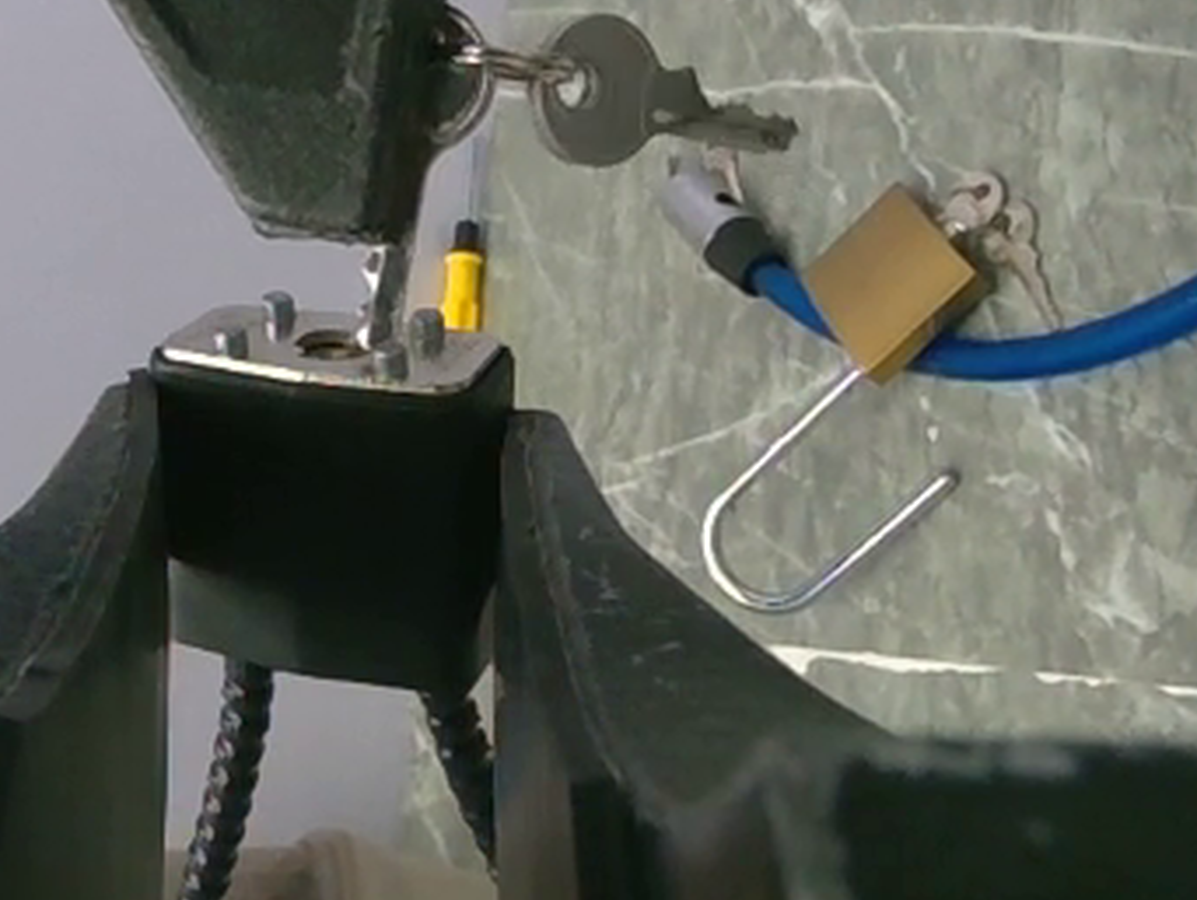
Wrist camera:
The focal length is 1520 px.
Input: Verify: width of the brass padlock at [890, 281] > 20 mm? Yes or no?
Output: Yes
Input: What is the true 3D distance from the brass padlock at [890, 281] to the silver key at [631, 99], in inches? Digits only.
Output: 13.6
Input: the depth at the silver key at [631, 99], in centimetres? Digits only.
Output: 14.6
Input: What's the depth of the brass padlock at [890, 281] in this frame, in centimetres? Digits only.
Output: 46.7
